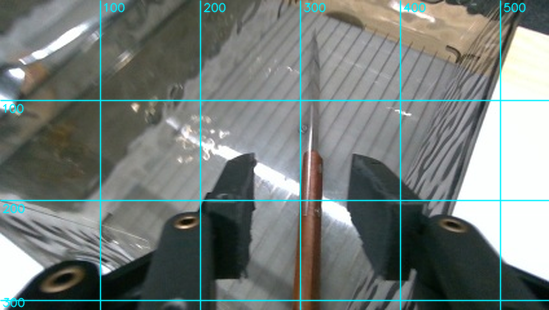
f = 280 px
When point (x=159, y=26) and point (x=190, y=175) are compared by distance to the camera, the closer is point (x=159, y=26).
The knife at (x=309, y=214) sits 0.166 m from the camera.
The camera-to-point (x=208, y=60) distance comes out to 0.189 m.
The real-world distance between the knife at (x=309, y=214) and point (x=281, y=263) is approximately 0.032 m.
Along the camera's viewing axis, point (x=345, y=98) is 0.208 m out.
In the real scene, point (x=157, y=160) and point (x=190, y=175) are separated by 0.027 m, point to point.
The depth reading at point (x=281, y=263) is 0.162 m.
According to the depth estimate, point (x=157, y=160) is 0.190 m from the camera.
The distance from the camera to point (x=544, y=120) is 0.198 m.
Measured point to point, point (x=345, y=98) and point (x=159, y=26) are 0.131 m apart.
